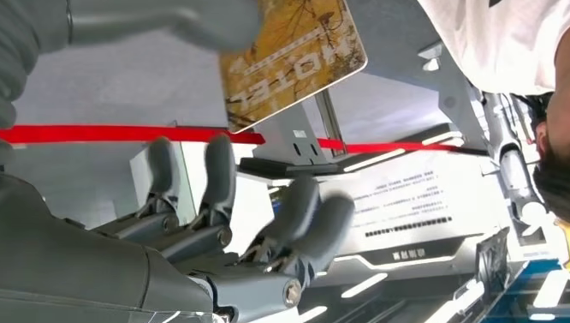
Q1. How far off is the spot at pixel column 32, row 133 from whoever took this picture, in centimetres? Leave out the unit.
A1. 87.4

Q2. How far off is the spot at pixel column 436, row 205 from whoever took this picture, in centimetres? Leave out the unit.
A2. 738.9

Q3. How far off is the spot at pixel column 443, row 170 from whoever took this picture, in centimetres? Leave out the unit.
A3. 733.4

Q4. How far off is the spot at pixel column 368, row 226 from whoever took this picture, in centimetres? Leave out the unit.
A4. 822.1

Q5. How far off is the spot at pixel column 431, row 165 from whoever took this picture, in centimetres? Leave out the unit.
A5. 746.8

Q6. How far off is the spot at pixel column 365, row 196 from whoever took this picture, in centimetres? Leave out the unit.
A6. 826.2

